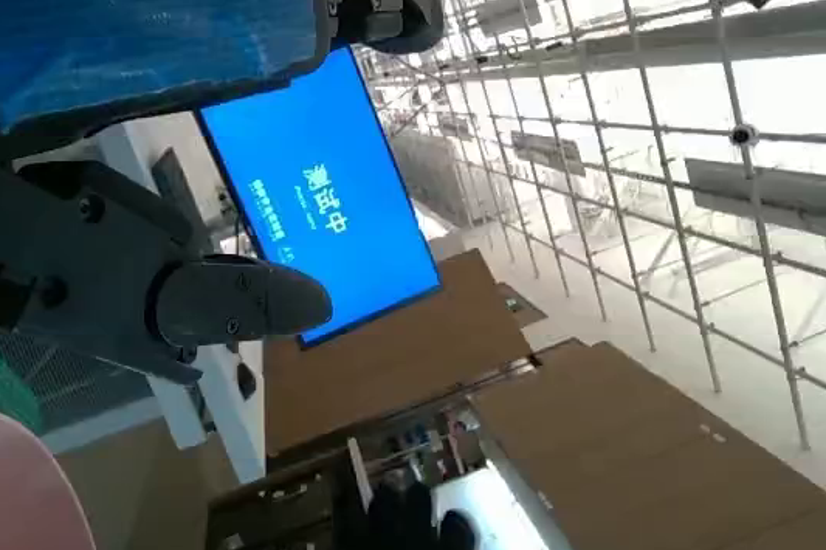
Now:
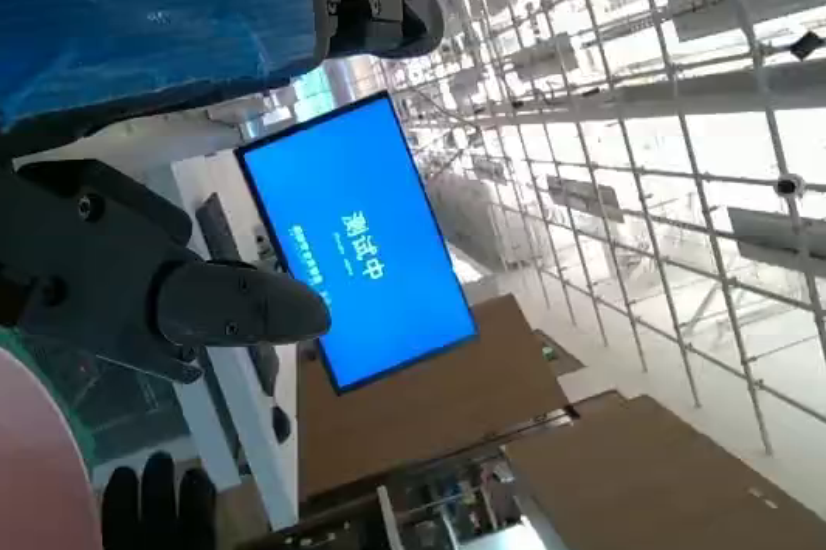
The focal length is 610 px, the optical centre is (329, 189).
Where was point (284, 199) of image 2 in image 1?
[244, 154]
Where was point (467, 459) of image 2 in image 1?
[434, 409]
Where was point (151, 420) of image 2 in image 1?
[112, 383]
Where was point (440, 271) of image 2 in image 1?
[406, 227]
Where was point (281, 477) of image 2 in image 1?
[247, 431]
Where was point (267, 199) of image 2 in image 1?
[226, 154]
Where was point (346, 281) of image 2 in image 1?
[309, 235]
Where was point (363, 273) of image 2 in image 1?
[326, 227]
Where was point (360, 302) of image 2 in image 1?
[324, 256]
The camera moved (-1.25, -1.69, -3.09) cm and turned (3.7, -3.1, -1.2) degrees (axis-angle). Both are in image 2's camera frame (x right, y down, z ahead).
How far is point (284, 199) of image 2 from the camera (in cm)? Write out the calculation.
In image 1: (244, 154)
Lens distortion: small
Corrected for the turn = (244, 154) rotated by (-3.7, 3.1, 1.2) degrees = (278, 192)
Parallax in y = 192 - 199 = -7 px, too small to triangulate
Depth by eye ≈ 129.4 cm
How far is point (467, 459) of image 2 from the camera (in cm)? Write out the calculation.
In image 1: (434, 409)
Lens distortion: small
Corrected for the turn = (434, 409) rotated by (-3.7, 3.1, 1.2) degrees = (466, 460)
Parallax in x = 466 - 467 = -1 px, too small to triangulate
Depth by eye ≈ 332.5 cm
